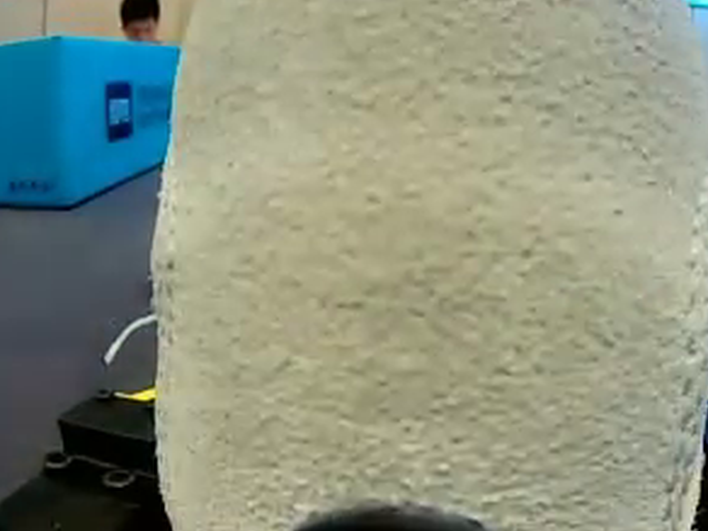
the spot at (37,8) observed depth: 185.7 centimetres
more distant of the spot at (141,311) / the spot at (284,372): The spot at (141,311)
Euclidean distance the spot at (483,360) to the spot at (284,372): 1.8 centimetres
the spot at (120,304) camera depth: 23.0 centimetres
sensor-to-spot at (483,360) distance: 4.4 centimetres
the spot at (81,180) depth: 39.6 centimetres
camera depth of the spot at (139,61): 48.1 centimetres
